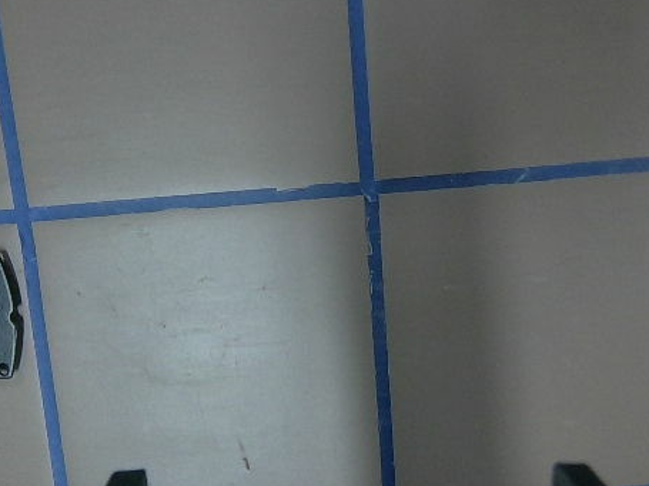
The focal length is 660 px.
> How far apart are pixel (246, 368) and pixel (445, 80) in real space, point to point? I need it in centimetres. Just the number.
24.2
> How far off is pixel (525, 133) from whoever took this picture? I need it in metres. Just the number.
0.450
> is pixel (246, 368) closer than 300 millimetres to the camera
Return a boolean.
false
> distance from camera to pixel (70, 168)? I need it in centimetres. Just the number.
44.6
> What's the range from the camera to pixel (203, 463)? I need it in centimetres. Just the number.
48.3
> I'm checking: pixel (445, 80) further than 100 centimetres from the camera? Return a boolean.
false
